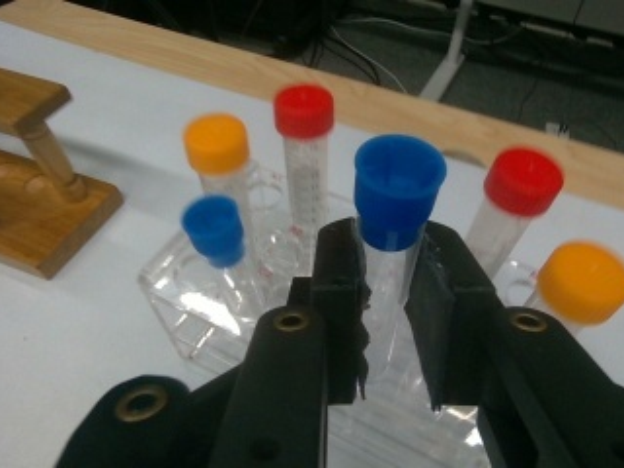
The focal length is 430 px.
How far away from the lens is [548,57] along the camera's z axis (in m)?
1.637

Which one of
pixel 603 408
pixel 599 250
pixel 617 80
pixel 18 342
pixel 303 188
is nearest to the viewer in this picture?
pixel 603 408

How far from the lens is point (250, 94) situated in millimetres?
405

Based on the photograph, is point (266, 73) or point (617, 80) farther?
point (617, 80)

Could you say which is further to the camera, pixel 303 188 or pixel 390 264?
pixel 303 188

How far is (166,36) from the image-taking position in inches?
18.76

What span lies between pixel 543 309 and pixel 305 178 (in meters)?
0.093

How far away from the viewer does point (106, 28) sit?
19.17 inches

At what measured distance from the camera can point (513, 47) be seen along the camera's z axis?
1.679 metres

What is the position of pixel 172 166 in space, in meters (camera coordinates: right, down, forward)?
(-0.099, -0.048, 0.311)

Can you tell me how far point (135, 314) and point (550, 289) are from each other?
205 mm

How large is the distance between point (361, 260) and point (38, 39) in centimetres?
47.9

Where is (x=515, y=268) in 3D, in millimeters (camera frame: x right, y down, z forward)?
(82, 14, 164)

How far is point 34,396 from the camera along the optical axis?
20.8 centimetres

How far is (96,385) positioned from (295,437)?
0.197 m

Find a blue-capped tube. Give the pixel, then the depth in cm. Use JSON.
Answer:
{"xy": [396, 209], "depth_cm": 6.8}

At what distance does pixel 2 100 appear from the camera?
0.705ft

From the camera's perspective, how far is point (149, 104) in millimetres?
360

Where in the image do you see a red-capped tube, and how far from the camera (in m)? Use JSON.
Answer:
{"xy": [305, 147], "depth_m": 0.150}
